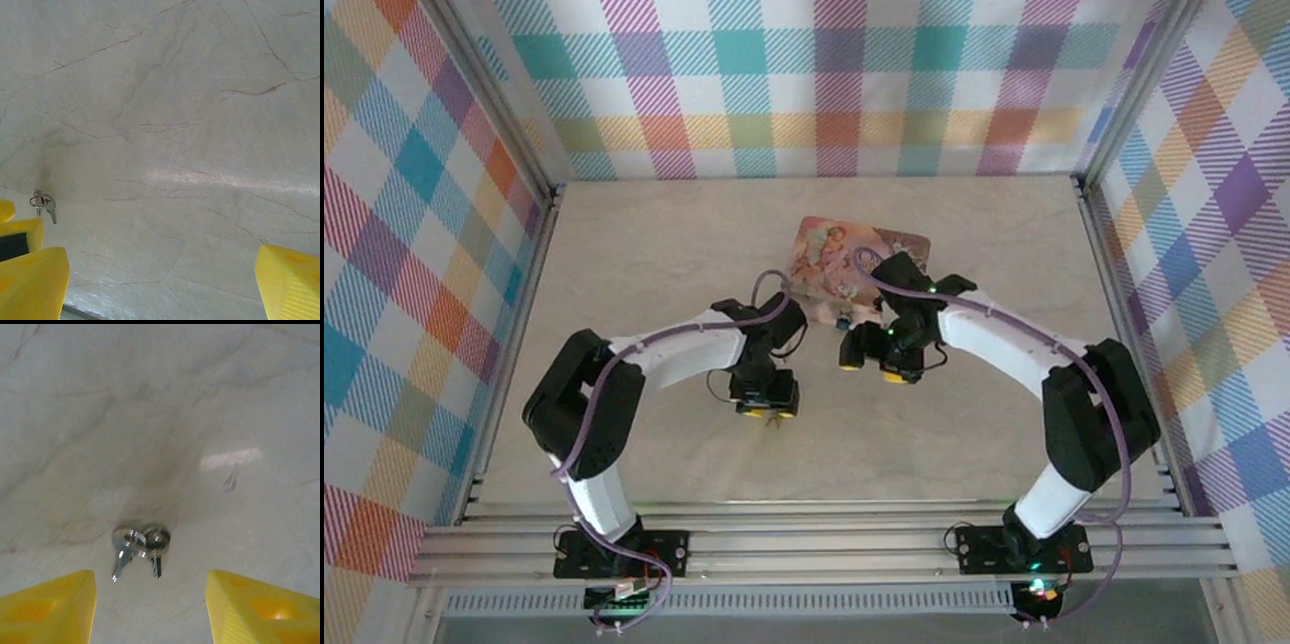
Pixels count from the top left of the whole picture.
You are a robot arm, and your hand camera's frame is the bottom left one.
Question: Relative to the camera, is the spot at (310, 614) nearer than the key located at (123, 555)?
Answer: Yes.

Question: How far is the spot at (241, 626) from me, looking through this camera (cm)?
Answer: 6 cm, roughly.

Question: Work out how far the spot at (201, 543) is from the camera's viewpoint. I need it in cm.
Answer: Looks like 12 cm.

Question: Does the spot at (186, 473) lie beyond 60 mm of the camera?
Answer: Yes.

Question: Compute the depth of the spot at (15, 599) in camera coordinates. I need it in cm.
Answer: Its depth is about 7 cm.

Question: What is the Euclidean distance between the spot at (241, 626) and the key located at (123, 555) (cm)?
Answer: Somewhere around 6 cm.

